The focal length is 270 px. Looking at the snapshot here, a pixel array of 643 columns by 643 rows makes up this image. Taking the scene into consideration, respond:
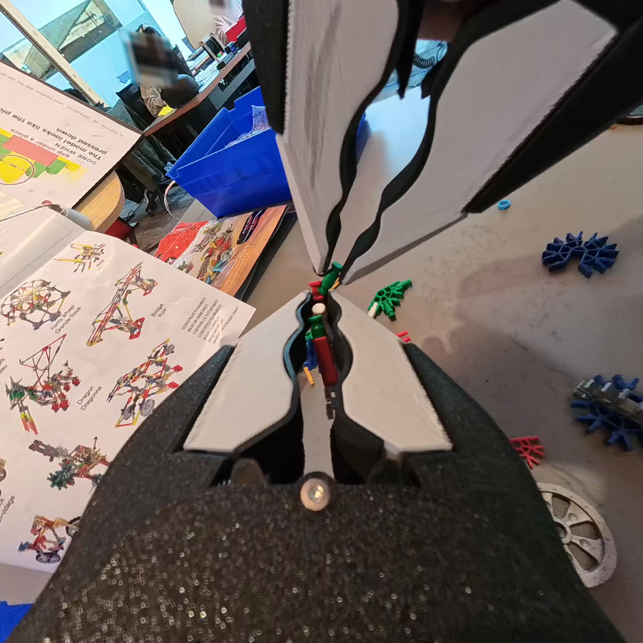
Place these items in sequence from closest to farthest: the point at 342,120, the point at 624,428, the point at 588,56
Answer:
the point at 588,56
the point at 342,120
the point at 624,428

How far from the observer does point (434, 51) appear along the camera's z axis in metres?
1.35

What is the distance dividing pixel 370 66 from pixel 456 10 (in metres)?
0.04

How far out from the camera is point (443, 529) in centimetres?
4.7

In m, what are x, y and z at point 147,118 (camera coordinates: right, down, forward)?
(-1.571, -1.840, 2.440)

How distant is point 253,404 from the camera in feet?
0.24

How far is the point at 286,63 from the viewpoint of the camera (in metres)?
0.07

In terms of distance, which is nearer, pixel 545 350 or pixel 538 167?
pixel 538 167

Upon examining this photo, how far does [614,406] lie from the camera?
0.13m

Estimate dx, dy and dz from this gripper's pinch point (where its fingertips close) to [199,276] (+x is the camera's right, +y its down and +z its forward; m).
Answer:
(-0.187, -0.053, 0.263)

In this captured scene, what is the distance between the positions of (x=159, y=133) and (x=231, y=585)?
3140 millimetres

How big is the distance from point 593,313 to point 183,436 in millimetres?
230

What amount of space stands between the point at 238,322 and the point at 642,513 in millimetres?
226

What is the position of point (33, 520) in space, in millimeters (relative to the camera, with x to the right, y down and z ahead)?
(-147, 102, 138)

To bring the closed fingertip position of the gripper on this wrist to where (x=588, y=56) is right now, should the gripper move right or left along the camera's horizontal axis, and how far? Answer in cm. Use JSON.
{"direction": "right", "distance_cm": 5.2}

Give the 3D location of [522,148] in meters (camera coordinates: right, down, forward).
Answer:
(0.049, -0.042, 0.066)

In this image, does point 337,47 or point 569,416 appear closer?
point 337,47

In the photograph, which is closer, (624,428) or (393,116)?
(624,428)

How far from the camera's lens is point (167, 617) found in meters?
0.04

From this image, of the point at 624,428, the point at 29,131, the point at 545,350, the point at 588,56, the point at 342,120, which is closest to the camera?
the point at 588,56

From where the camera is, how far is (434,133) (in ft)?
0.23

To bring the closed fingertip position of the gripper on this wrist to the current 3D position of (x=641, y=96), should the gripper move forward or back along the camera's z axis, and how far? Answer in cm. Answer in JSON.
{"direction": "back", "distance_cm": 9.7}

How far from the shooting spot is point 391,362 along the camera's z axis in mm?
87

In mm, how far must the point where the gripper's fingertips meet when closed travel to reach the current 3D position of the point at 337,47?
102

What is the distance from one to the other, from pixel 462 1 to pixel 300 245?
0.937 ft

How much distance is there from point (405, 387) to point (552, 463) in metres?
0.13

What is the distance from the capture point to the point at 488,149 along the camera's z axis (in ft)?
0.22
